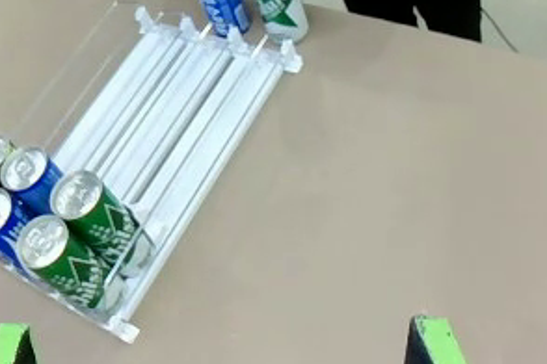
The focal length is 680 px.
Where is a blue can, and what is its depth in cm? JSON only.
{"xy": [28, 171], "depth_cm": 62.0}
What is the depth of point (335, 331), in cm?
59.6
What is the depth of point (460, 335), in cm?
56.0
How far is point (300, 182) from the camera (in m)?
0.699
